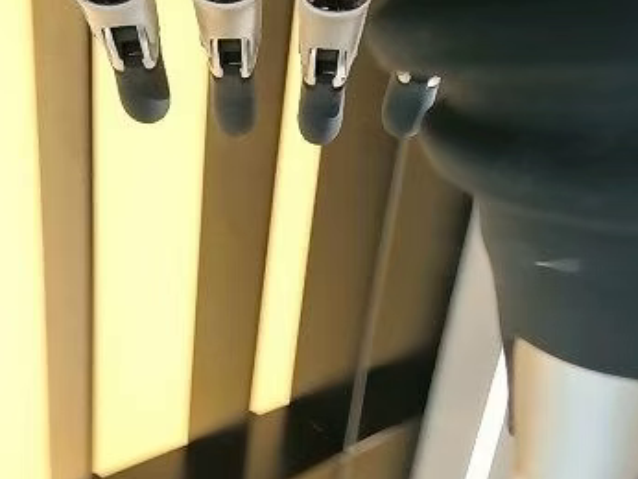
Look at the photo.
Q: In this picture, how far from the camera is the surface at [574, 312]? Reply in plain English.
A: I'd say 6.8 cm.
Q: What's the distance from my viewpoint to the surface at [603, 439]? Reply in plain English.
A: Estimated at 7.4 cm.
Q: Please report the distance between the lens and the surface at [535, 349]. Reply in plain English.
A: The surface at [535, 349] sits about 7.4 cm away.
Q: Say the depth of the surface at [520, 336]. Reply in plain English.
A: It's roughly 7.6 cm from the lens.
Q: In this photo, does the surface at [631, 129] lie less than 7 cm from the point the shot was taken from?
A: Yes
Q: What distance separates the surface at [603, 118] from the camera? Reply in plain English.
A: The depth is 5.7 cm.
